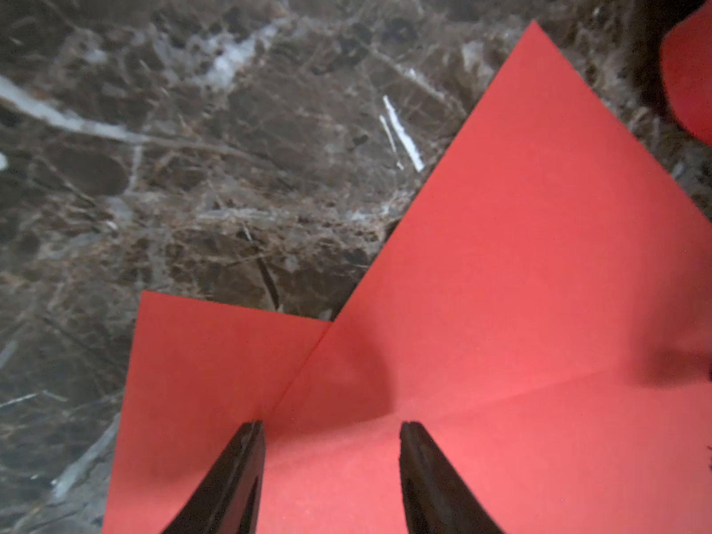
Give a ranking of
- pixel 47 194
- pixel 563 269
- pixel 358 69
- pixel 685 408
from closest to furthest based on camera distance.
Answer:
pixel 47 194 < pixel 358 69 < pixel 563 269 < pixel 685 408

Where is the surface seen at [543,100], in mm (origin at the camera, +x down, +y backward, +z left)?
(-59, -119, -70)

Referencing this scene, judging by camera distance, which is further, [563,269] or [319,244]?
[563,269]

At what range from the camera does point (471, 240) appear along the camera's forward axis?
11.3 cm

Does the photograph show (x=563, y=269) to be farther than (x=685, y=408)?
No

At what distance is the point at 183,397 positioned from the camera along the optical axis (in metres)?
0.09

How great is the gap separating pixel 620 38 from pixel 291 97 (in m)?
0.14

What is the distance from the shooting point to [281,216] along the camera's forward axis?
0.306ft

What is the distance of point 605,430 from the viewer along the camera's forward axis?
0.13 meters

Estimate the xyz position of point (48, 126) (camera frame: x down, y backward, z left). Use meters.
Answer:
(-0.036, -0.074, 0.084)

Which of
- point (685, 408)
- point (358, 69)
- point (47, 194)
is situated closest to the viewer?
point (47, 194)

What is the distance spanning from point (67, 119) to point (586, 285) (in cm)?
18.1

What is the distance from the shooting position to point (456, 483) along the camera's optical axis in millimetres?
71

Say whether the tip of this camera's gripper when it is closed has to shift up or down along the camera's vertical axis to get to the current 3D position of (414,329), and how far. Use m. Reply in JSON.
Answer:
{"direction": "up", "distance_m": 0.030}

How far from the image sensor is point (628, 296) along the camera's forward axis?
0.13 meters

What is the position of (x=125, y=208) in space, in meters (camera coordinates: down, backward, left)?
(-0.016, -0.080, 0.066)

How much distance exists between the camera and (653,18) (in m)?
0.13

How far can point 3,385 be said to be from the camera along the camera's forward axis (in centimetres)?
7.4

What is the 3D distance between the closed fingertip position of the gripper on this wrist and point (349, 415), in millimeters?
9

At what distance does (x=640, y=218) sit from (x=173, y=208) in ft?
0.58

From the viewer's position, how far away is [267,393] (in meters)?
0.09

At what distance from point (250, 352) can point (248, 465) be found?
0.03 meters

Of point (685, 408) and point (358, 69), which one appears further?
point (685, 408)

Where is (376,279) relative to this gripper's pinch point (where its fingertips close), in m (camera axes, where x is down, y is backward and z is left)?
(-0.046, -0.009, -0.015)

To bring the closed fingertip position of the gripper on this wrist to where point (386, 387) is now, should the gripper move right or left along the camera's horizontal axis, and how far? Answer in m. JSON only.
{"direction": "right", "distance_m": 0.018}

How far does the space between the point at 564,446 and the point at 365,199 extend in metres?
0.12

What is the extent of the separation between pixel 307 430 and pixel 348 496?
2.7 centimetres
